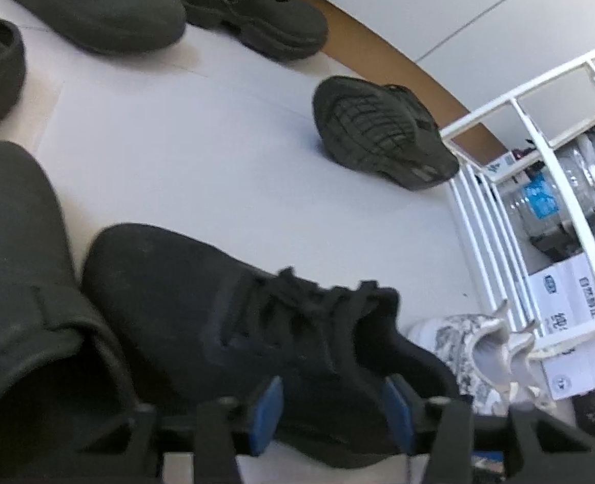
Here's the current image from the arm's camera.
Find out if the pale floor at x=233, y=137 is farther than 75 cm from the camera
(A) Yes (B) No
(B) No
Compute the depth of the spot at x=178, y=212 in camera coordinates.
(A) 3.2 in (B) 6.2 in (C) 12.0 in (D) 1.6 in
(C) 12.0 in
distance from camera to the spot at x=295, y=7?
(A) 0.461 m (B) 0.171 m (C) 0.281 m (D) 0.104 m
(A) 0.461 m
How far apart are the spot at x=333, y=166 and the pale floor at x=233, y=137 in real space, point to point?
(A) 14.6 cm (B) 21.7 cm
(A) 14.6 cm
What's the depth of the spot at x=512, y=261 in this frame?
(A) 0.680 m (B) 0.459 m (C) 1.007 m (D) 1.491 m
(A) 0.680 m
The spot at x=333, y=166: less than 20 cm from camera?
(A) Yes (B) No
(B) No
